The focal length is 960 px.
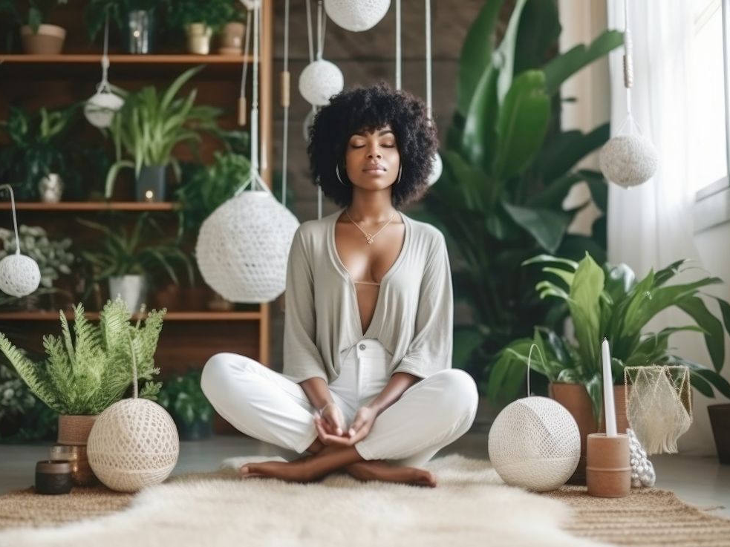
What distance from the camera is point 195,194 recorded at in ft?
13.3

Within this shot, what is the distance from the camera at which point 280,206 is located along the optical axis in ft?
11.7

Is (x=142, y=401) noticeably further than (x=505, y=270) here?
No

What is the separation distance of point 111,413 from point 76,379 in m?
0.24

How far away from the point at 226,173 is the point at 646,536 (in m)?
2.68

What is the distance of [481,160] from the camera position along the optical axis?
13.2 ft

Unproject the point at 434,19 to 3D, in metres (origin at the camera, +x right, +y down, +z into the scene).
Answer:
(0.33, -1.21, 4.56)

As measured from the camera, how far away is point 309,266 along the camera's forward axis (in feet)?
8.57

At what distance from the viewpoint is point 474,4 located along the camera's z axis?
4580 millimetres

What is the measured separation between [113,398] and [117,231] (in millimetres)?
1774

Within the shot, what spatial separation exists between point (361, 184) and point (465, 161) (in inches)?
61.3

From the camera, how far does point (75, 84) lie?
14.3ft

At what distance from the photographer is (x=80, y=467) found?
2.42 m

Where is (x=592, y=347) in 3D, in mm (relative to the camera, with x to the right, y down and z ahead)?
(640, 209, 2703)

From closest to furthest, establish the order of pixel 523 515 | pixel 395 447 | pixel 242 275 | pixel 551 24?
pixel 523 515 → pixel 395 447 → pixel 242 275 → pixel 551 24

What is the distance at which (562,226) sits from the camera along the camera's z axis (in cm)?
372

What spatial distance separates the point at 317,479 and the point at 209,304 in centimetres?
187

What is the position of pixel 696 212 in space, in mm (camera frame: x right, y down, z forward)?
(1207, -222, 3514)

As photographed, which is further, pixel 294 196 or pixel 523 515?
pixel 294 196

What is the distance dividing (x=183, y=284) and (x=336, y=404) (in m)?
1.96

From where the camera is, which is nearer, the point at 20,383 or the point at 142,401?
the point at 142,401

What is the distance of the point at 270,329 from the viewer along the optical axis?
448cm

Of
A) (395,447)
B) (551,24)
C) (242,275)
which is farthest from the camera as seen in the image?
(551,24)
